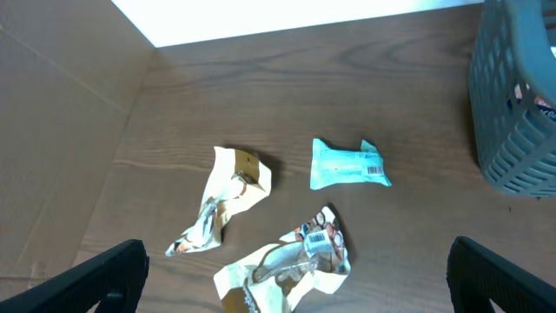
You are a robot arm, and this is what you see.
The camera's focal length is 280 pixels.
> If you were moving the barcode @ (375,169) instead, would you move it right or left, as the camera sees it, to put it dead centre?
left
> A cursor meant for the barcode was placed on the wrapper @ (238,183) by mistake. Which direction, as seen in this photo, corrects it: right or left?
right
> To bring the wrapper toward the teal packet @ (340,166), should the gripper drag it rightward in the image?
yes
